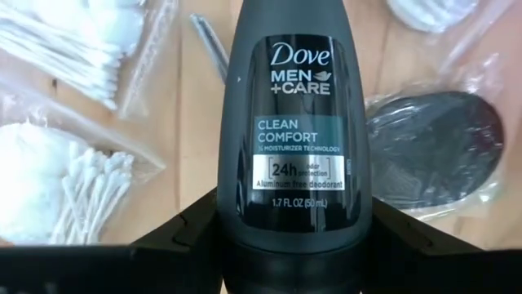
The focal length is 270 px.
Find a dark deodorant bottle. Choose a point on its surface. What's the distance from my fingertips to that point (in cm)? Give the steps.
Where the fingertips would meet: pixel (288, 192), depth ≈ 10.9 cm
Dark deodorant bottle: pixel (294, 197), depth ≈ 6.4 cm
Forward = object depth − fingertip depth = 6.4 − 10.9 = -4.5 cm
Right of the fingertips ≈ -0.3 cm
Down from the fingertips ≈ -0.7 cm
Straight-line distance = √(forward² + right² + down²) = √((-4.5)² + (-0.3)² + (-0.7)²) = 4.6 cm
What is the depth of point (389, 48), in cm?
15.9
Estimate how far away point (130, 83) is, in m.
0.16
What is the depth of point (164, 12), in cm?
15.1
